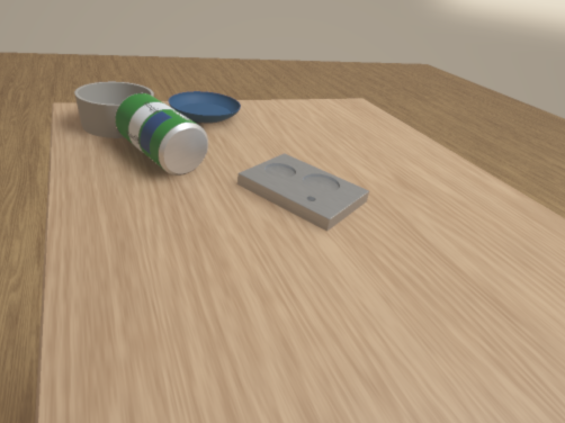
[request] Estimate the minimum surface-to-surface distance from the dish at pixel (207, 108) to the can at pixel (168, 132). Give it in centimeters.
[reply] 5
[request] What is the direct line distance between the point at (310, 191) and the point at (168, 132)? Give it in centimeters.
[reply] 17
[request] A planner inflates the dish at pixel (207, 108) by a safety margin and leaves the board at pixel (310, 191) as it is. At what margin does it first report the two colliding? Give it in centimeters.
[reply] 14
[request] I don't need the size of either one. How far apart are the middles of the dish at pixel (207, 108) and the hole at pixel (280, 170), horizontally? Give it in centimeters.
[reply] 23
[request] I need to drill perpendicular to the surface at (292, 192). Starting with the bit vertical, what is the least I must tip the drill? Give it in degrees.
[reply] 1
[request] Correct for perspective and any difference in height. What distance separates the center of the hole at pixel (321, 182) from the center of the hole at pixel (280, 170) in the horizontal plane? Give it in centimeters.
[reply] 5
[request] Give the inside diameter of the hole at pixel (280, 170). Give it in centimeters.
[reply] 4
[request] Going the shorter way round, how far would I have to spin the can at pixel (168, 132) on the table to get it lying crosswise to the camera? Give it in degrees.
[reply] 47
